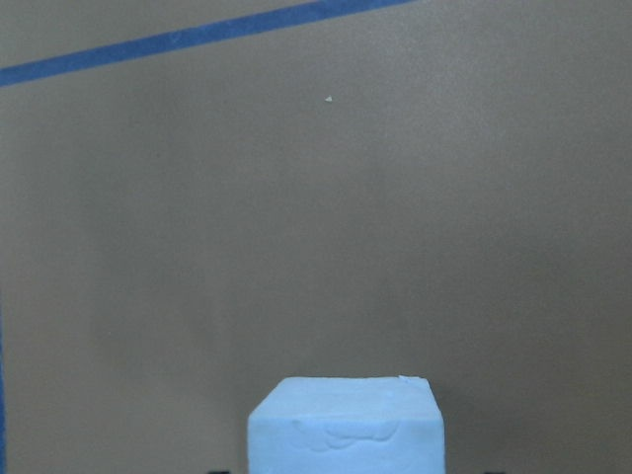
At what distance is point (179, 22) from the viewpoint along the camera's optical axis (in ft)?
0.754

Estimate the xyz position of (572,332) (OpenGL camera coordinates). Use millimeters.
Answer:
(108, -41, -193)

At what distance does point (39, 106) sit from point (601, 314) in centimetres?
28.6

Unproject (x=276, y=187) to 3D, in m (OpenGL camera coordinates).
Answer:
(-0.019, 0.023, -0.215)

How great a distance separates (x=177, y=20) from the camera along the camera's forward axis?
230 millimetres

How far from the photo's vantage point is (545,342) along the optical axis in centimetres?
19.4

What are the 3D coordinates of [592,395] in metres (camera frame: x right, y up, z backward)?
(0.115, -0.067, -0.189)

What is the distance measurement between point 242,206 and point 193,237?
2.8 cm

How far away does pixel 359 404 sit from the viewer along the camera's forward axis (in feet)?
0.515

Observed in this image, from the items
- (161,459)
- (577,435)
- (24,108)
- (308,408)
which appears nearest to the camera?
(308,408)

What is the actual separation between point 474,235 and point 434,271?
23 mm

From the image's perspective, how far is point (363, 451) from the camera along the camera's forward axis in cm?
14.0

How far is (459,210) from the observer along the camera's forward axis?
20.3 cm

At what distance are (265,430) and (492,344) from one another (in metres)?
0.107

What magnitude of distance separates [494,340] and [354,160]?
0.101 meters

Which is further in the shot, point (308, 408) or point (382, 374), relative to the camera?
point (382, 374)

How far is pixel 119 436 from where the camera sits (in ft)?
0.705

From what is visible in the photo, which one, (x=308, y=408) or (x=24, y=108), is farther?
(x=24, y=108)

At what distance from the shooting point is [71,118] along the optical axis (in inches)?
9.18

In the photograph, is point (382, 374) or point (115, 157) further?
point (115, 157)

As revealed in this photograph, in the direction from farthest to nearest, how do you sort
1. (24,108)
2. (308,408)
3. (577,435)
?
(24,108), (577,435), (308,408)

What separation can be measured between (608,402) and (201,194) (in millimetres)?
200

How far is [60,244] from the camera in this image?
22.8 cm
